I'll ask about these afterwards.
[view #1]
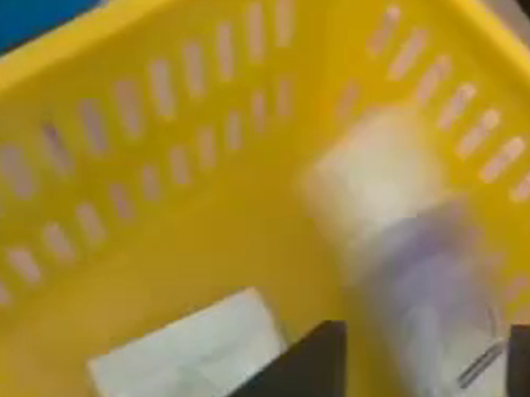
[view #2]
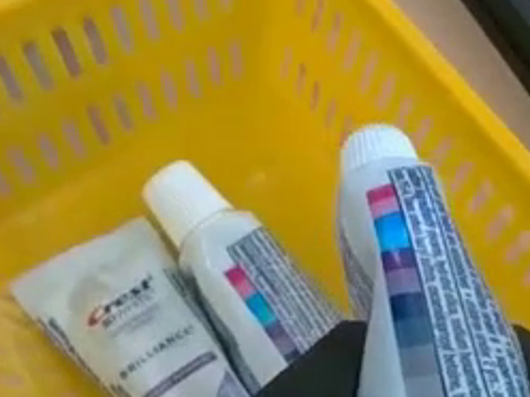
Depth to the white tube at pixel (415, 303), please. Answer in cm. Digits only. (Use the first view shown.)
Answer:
13.9
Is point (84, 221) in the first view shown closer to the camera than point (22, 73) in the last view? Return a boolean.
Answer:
true
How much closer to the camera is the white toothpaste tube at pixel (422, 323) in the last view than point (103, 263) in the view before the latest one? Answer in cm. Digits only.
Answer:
7.0
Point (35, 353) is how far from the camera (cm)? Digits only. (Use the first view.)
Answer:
14.2
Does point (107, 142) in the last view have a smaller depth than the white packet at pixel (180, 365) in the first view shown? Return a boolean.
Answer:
false
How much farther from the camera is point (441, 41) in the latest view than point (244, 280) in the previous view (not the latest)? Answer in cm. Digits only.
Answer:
7.6
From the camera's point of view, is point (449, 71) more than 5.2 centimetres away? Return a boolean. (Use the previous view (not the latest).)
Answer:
true
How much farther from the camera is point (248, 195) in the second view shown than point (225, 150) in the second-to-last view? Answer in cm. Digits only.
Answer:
4.5
